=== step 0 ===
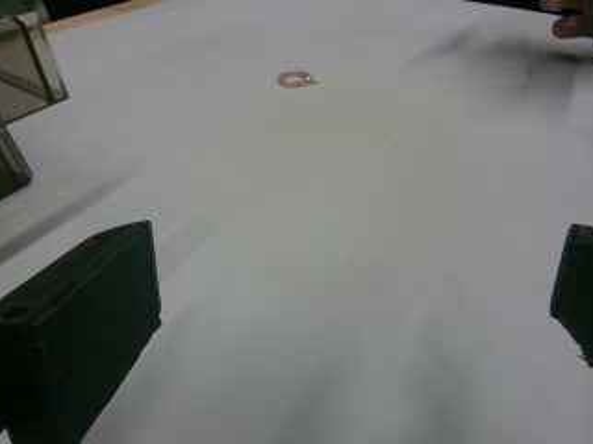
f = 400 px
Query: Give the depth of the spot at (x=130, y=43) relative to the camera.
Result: 40.1cm
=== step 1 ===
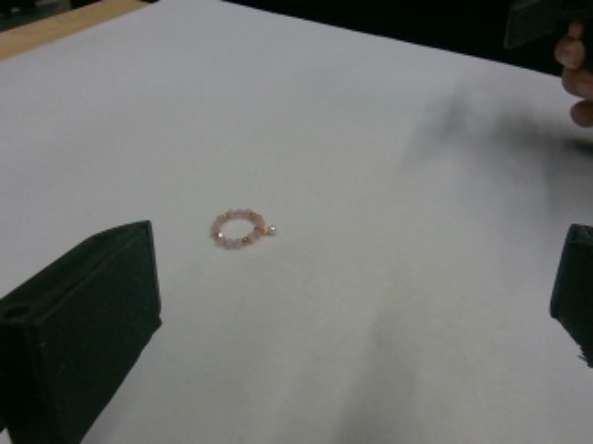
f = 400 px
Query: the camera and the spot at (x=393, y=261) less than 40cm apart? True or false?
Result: True
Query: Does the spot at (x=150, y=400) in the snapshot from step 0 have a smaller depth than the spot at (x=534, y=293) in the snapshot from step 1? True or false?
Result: True
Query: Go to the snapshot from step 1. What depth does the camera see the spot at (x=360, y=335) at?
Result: 17.3cm
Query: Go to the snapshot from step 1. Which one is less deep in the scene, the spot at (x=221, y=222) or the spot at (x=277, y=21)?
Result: The spot at (x=221, y=222)
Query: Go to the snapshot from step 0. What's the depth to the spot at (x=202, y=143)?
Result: 26.4cm
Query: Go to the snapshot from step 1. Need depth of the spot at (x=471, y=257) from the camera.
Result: 21.1cm
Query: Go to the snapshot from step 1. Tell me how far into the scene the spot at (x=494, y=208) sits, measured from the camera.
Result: 24.3cm
